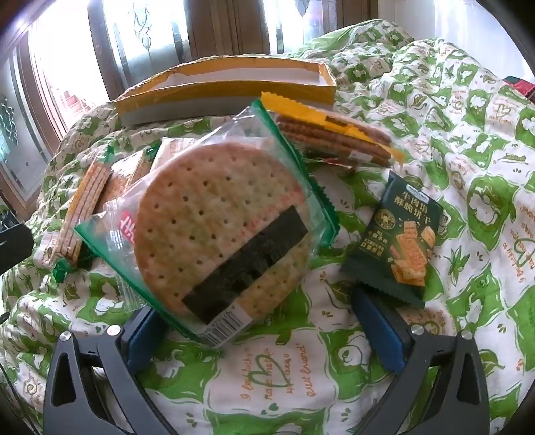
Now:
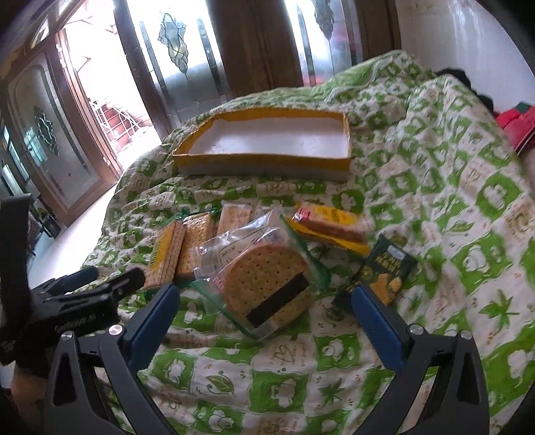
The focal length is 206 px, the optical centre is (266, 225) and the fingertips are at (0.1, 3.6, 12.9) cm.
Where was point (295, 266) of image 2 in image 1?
[281, 192]
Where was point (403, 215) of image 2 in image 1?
[410, 155]
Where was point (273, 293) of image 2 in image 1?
[239, 247]
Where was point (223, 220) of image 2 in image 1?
[161, 156]
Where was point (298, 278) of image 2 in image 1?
[287, 218]
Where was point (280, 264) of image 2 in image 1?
[253, 186]
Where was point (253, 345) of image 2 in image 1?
[207, 354]
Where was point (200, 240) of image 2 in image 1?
[125, 184]
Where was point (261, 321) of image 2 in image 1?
[217, 309]
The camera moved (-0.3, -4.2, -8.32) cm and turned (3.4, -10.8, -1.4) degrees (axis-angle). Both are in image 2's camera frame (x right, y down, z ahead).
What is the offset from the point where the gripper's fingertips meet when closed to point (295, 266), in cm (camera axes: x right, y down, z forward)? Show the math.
Same point in image 1: (281, 192)
Lens distortion: small
Without the rotation = (281, 192) rotated by (-3.4, 10.8, 1.4) degrees = (321, 204)
Parallax in y = 204 - 266 = -62 px
Pixels from centre = 204 - 225 = -21 px
Depth = (focal length * move down - pixels from centre * move ahead) / parallax = (206 * (-4.2) - (-21) * (-8.32)) / (-62) = (-865.2 - 174.72) / (-62) = -1039.92 / (-62) = 16.8 cm
Right of the camera = (x - centre x) * depth / focal length = (295 - 266) * 16.8 / 206 = 2.4 cm
Down from the camera = (y - centre y) * depth / focal length = (266 - 225) * 16.8 / 206 = 3.3 cm
From the fingertips = (right, down, depth) - fingertips = (2.4, 3.3, 16.8) - (0.1, 3.6, 12.9) = (2.3, -0.3, 3.9) cm
Between the fingers? no
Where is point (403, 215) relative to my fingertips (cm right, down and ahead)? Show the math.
Same point in image 1: (410, 155)
Lens distortion: too large to triangulate
Depth by eye ~ 20.9 cm
Right of the camera ~ 16.6 cm
Down from the camera ~ -1.2 cm
From the fingertips = (right, down, depth) - fingertips = (16.6, -1.2, 20.9) - (0.1, 3.6, 12.9) = (16.5, -4.8, 8.0) cm
Between the fingers? no
